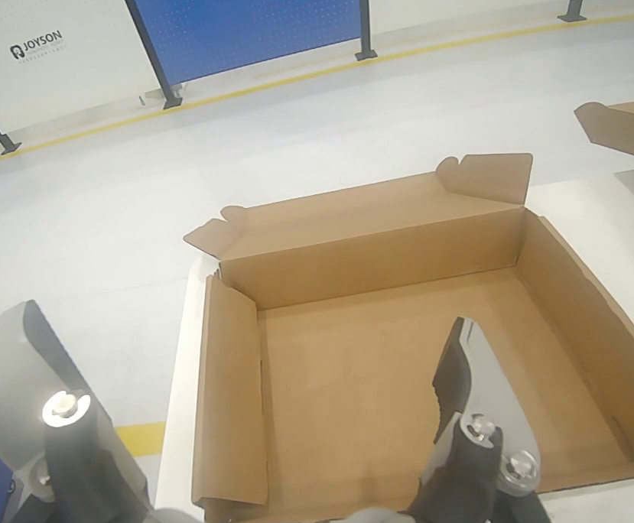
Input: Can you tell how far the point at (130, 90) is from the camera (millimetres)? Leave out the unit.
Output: 2638
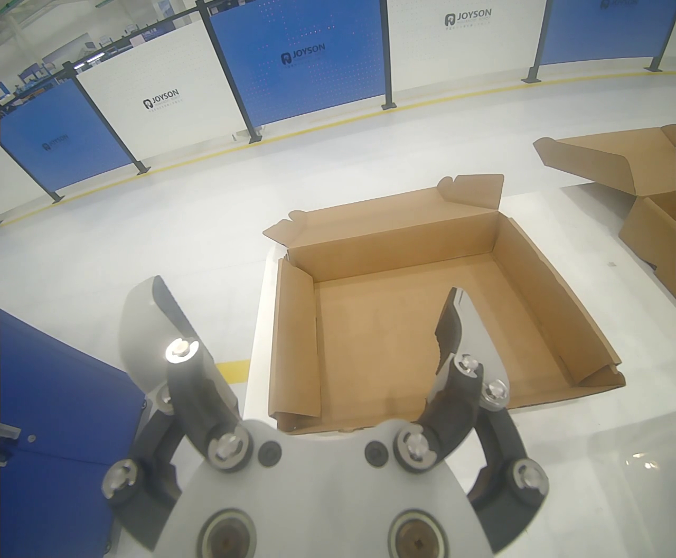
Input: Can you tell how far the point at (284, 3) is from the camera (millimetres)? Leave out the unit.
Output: 1821
